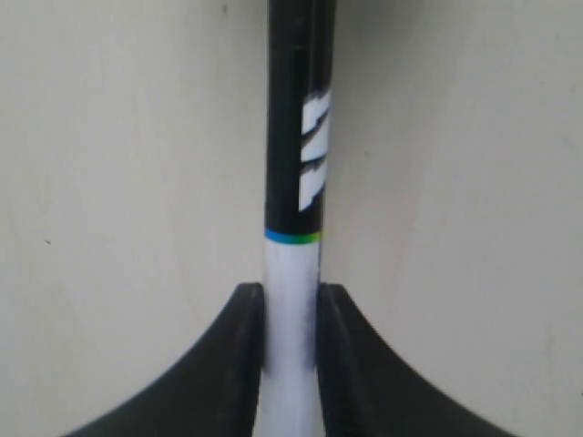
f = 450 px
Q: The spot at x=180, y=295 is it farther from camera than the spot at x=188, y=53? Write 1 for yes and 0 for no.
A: 1
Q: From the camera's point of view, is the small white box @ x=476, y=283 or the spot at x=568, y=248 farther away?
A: I can't find the small white box in this picture.
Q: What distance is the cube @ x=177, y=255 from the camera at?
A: I'd need a view that shows the cube, and this one doesn't.
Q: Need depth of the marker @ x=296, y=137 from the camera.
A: Approximately 9.4 cm
